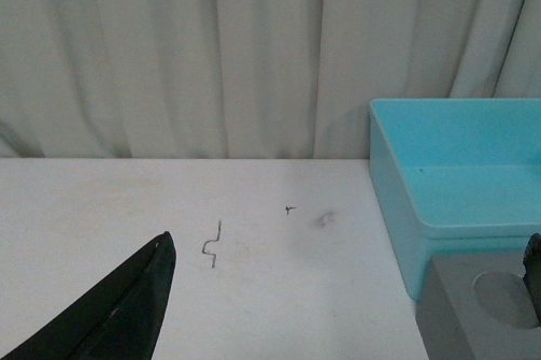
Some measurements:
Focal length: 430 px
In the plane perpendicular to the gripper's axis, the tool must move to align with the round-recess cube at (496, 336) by 11.8 cm right and 17.7 cm down.
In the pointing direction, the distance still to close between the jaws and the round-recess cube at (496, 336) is 10.2 cm.
